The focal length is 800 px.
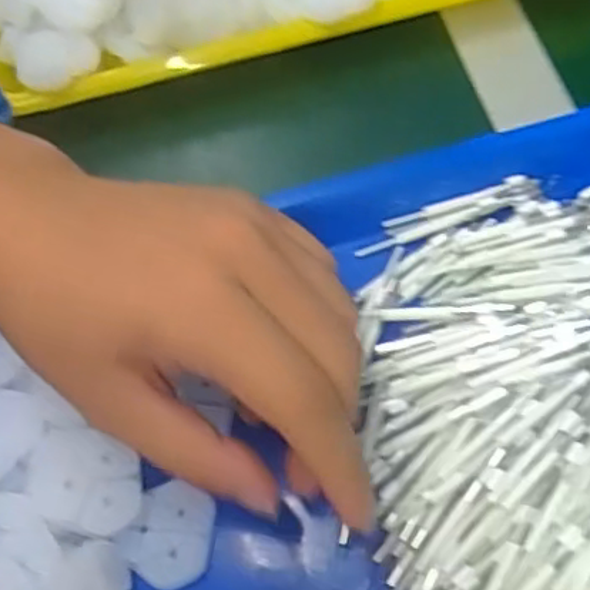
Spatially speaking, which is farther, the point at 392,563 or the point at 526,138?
the point at 526,138

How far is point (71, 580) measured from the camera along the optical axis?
28.1cm

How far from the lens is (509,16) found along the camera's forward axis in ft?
1.291

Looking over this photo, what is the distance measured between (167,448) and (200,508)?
0.055 m

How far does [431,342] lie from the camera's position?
319 mm

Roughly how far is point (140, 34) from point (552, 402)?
246 mm

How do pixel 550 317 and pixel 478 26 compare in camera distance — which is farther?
pixel 478 26

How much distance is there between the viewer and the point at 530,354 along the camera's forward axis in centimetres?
30.5

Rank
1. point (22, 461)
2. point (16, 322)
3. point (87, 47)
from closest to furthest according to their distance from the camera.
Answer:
point (16, 322) < point (22, 461) < point (87, 47)

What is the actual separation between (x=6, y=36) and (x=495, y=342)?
0.263 m

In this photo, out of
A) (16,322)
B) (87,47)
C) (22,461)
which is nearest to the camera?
(16,322)

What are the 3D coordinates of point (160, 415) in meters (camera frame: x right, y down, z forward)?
(-0.041, 0.038, 0.258)

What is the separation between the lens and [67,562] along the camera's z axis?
0.929ft

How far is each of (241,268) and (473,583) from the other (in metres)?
0.139

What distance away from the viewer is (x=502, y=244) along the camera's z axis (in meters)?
0.329

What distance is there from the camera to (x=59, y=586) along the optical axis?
0.280 meters

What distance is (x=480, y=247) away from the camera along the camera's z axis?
0.331 m

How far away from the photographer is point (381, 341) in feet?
1.065

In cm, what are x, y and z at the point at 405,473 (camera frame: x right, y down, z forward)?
(4.2, 6.7, 30.1)

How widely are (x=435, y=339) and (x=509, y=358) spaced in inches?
1.20

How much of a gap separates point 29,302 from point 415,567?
0.530 feet

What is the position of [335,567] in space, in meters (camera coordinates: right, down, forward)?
(0.016, 0.099, 0.296)

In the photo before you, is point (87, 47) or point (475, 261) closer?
point (475, 261)
